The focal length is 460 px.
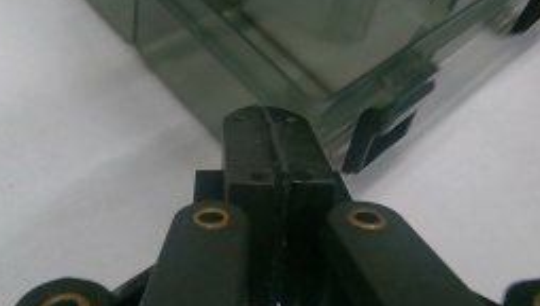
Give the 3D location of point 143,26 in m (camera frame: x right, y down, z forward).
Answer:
(-0.038, -0.038, 0.133)

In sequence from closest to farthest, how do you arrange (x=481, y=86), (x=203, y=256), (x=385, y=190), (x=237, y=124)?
1. (x=203, y=256)
2. (x=237, y=124)
3. (x=385, y=190)
4. (x=481, y=86)

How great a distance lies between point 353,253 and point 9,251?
83 mm

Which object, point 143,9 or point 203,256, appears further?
point 143,9

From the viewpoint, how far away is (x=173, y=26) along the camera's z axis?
0.397 ft

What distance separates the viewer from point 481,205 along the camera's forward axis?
153 mm

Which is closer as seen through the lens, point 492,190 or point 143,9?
point 143,9

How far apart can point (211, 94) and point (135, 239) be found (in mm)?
44

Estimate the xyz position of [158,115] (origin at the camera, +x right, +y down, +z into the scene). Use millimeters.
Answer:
(-34, -11, 137)

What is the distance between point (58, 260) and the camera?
10.6cm

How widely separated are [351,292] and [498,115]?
0.141 m

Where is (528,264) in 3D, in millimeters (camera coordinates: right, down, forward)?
(75, 33, 145)

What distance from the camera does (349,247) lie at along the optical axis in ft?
0.217

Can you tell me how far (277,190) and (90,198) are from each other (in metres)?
0.064

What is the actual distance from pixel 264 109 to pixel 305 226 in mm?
30

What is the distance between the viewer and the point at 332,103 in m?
0.099

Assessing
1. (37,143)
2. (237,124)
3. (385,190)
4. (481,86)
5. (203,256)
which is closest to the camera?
(203,256)

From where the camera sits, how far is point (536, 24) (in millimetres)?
225

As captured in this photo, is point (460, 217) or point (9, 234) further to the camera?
point (460, 217)

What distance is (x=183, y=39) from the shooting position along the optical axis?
0.396 feet

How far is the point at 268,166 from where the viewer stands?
3.12 inches

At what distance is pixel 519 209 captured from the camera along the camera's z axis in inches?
6.18

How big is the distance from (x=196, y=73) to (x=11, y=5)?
7.5cm
